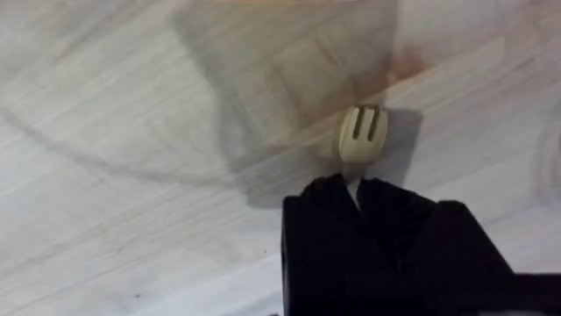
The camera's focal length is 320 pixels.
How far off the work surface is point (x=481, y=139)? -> 0.000 m
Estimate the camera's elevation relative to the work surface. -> 0.160 m
